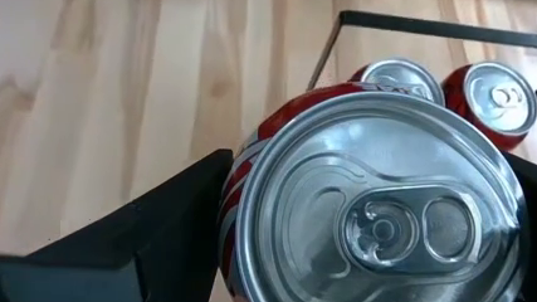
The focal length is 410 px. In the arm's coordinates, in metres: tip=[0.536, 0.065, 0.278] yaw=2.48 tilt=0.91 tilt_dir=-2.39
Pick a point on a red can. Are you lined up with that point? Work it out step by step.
Red can: pixel (376, 212)
Going straight down, the gripper lands at: (367, 172)
Offset right in the image ≈ -0.003 m
Offset up in the image ≈ -0.017 m
Image right, in the arm's axes = (cos(yaw), sin(yaw)) = (cos(2.48), sin(2.48)) = (-0.789, 0.614)
Image up, in the arm's axes = (-sin(yaw), cos(yaw)) = (-0.614, -0.789)
Move = offset right × image right + offset up × image up = -0.003 × (-0.789, 0.614) + (-0.017) × (-0.614, -0.789) = (0.013, 0.012) m
New position = tip + move = (0.536, 0.065) + (0.013, 0.012) = (0.549, 0.077) m
Length of the move = √(0.013² + 0.012²) = 0.018 m
Lined up (within 0.02 m)? 0.018 < 0.02, so yes
